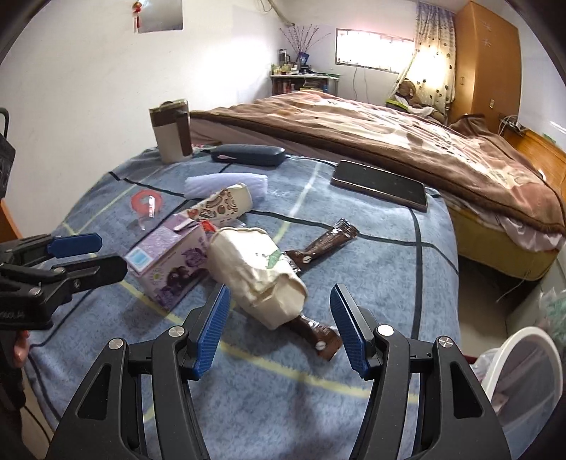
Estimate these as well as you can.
Euclidean the cream paper bag at (255, 272)–the brown wrapper at (315, 336)	60 mm.
line length the surface at (177, 406) to the surface at (421, 79)	2872 mm.
range the surface at (183, 347) to the surface at (403, 96)	2694 mm.
camera distance the surface at (177, 280) minus the surface at (168, 362)	110 mm.
the cream paper bag at (255, 272) or the surface at (403, 96) in front	The cream paper bag at (255, 272).
the surface at (183, 347) vs the brown wrapper at (315, 336) nearer camera	The surface at (183, 347).
real distance the surface at (217, 406) to the surface at (168, 362)	90 mm.
